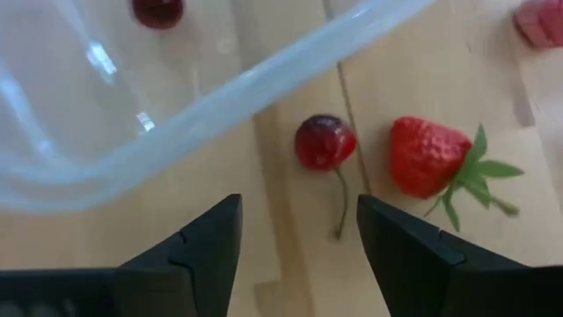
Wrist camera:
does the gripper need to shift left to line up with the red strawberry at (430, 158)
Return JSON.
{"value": false}
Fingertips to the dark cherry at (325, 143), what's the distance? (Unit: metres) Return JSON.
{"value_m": 0.028}
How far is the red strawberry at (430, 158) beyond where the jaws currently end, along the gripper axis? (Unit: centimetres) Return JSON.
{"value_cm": 1.4}
